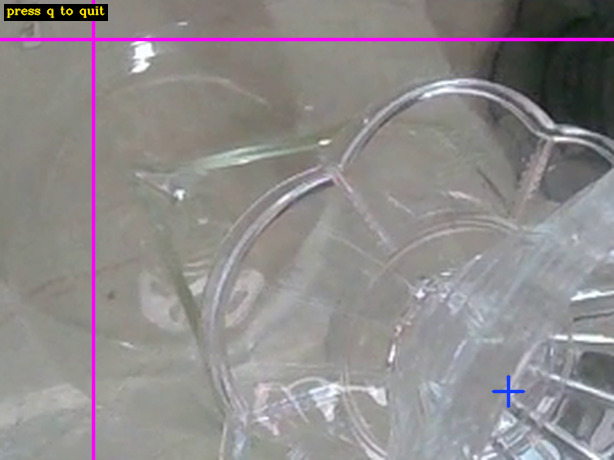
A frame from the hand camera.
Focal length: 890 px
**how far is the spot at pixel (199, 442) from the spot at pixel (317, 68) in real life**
~12.5 cm

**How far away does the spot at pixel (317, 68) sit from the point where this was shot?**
~28.4 cm

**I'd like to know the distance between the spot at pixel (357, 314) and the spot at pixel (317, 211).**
~3.5 cm

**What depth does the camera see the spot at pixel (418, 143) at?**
~29.0 cm

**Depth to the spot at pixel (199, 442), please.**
~28.9 cm

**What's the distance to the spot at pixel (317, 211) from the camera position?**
~27.7 cm

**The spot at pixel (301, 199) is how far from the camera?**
~27.3 cm

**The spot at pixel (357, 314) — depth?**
~27.9 cm

